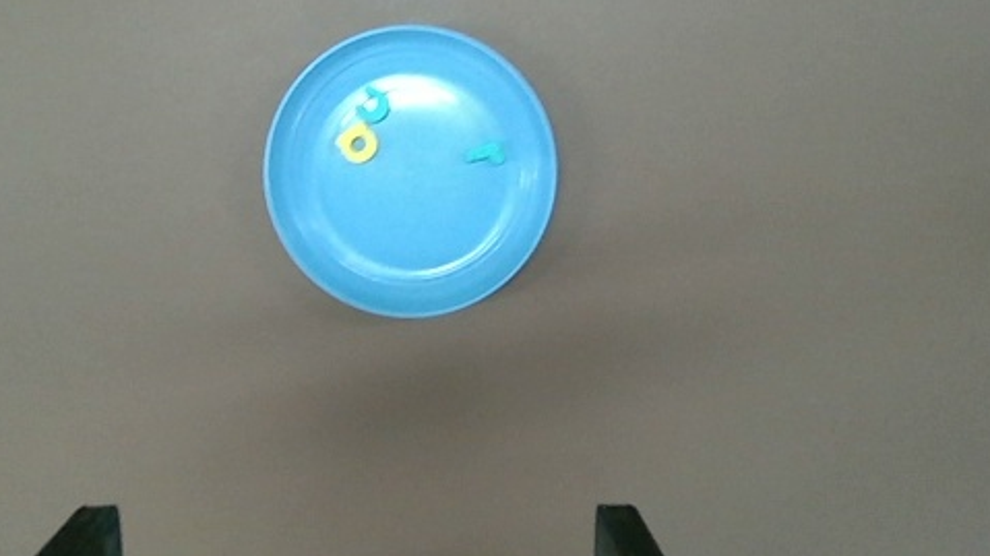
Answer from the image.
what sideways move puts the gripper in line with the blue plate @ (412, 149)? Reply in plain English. The arm's lateral step to align the jaws with the blue plate @ (412, 149) is 0.4 inches right.
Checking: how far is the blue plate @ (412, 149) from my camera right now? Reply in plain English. From the lens, the blue plate @ (412, 149) is about 21.9 inches away.
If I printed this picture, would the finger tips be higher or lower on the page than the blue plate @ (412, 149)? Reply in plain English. The finger tips are lower in the picture.
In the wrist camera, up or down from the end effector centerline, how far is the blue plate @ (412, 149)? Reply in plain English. In the tool frame, the blue plate @ (412, 149)'s up/down displacement from the approach line is 3.0 inches up.
